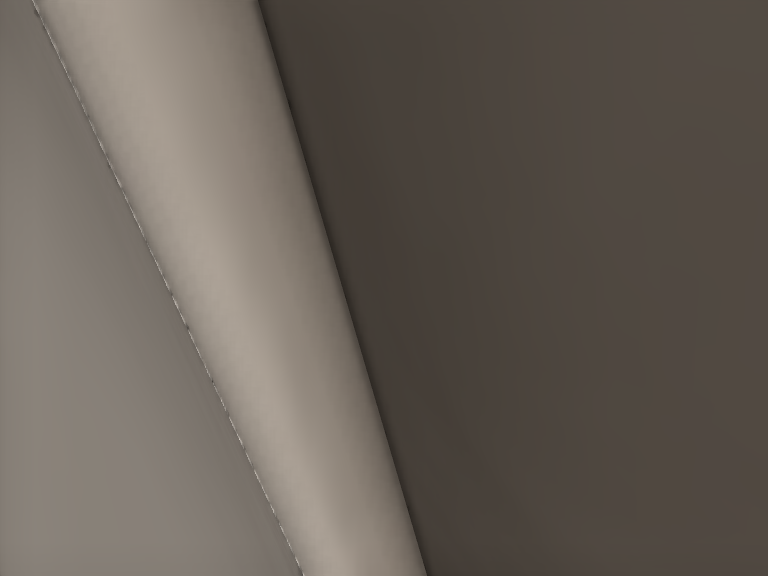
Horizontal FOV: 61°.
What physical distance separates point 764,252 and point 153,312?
0.173 meters

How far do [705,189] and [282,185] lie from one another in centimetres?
37.9

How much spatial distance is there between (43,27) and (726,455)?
1.283 ft

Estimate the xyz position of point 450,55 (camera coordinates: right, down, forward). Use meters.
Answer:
(0.024, -0.084, 0.236)

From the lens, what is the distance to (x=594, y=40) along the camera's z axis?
168 mm

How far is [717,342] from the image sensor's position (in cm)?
17.2

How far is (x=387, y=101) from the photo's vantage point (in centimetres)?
30.6

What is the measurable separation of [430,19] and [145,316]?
0.148 meters

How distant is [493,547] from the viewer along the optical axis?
1.511ft

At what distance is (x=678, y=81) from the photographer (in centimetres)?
14.9

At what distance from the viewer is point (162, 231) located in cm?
47.2

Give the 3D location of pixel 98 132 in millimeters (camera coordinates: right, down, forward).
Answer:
(-186, -101, 426)

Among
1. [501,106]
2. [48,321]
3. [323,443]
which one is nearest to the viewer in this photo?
[48,321]

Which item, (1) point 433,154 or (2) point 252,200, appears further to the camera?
(2) point 252,200

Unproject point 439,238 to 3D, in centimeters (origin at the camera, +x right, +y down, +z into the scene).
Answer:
(2.7, -2.4, 31.7)

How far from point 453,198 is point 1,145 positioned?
22.1cm

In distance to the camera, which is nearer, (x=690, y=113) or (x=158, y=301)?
(x=690, y=113)

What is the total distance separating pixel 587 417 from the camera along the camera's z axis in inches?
10.03

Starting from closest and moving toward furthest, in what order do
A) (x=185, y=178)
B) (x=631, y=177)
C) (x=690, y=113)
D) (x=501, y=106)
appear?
(x=690, y=113) < (x=631, y=177) < (x=501, y=106) < (x=185, y=178)

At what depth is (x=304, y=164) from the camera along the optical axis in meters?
0.497

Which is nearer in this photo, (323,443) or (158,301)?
(158,301)

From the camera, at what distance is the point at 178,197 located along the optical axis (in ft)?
1.530

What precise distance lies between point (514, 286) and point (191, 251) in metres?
0.298
